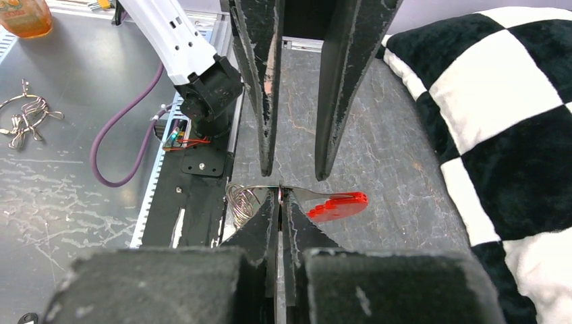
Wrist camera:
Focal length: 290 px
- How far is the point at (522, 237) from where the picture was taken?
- Approximately 398 mm.
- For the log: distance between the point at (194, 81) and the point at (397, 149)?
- Approximately 379 mm.
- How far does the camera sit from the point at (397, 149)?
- Approximately 548 mm.
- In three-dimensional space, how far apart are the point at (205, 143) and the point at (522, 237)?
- Approximately 495 mm.
